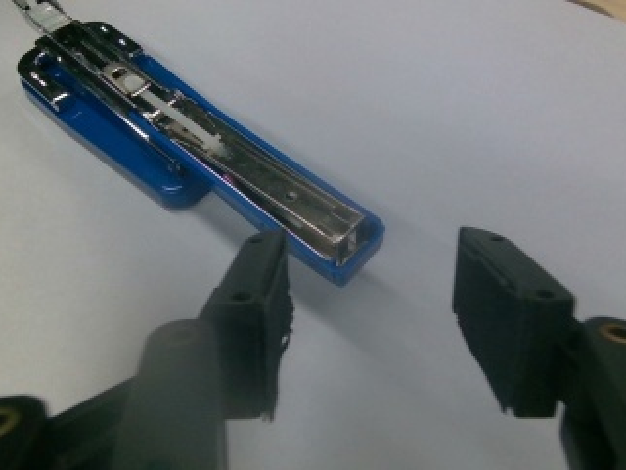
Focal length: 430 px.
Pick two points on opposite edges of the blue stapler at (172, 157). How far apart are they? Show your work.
Physical span ~ 4.7 cm
Opposite edges: (147, 192), (211, 104)
Span in the image = sqrt((211 - 147)**2 + (192 - 104)**2) = 109 px
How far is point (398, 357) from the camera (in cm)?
14.8
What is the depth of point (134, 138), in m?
0.185
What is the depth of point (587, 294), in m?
0.156
